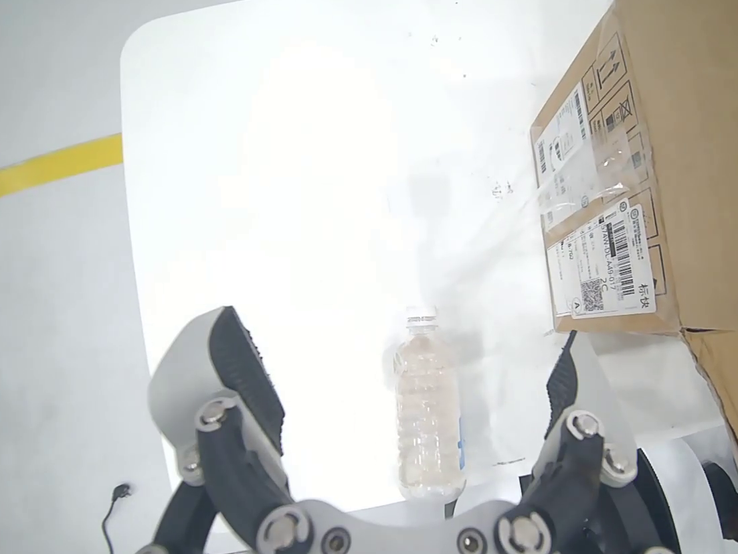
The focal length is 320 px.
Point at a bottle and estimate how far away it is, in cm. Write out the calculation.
Position in the image: (426, 389)
Endpoints: (426, 305), (432, 500)
Span in pixels = √((432 - 426)² + (500 - 305)²) = 195 px
Real span ≈ 17.3 cm
Distance from the camera = focal length × real span / span in pixels = 320 × 17.3 / 195 = 28.4 cm
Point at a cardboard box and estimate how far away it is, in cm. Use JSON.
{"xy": [705, 72], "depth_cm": 14.2}
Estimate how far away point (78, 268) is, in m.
0.33
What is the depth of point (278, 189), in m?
0.34
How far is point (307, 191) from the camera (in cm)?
34.5
